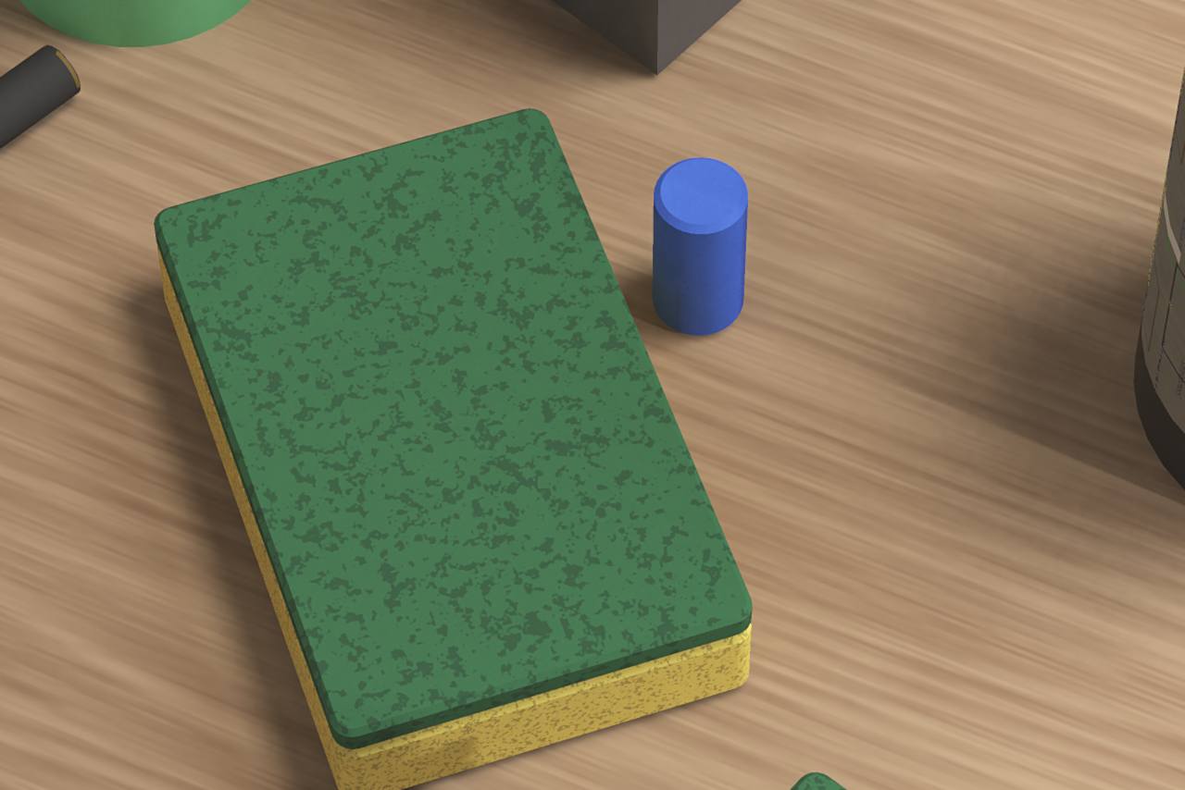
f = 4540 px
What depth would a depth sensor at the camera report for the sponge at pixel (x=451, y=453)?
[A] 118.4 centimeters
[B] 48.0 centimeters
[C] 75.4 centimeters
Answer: C
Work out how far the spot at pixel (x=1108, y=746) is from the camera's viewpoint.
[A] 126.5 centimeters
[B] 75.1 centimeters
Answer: B
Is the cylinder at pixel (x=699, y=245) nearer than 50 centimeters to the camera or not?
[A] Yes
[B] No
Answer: B
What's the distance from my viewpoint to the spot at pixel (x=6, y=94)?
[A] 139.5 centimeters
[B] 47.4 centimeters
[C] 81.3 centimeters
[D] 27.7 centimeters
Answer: C
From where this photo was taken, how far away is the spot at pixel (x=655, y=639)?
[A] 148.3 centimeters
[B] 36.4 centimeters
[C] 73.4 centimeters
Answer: C
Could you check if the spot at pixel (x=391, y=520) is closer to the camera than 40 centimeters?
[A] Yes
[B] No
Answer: B
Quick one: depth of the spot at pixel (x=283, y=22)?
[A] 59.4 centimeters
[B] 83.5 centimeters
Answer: B
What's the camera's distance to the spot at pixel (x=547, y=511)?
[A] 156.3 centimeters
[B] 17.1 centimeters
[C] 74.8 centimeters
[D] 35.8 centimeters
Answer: C
